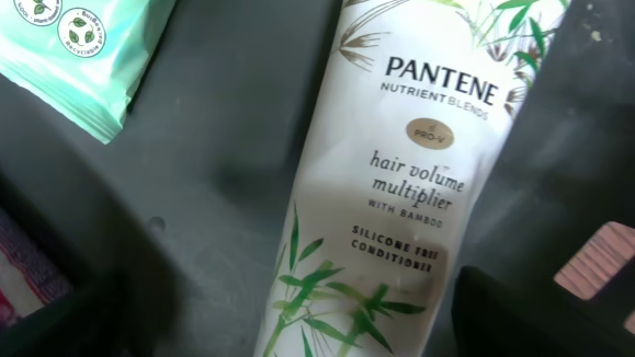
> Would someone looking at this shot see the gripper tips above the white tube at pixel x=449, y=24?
no
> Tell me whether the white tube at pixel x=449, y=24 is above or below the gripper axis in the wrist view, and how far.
up by 2.5 inches
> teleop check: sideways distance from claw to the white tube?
right by 1.9 inches
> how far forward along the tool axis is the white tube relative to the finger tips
roughly 1.5 inches
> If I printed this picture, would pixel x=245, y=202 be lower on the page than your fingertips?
no
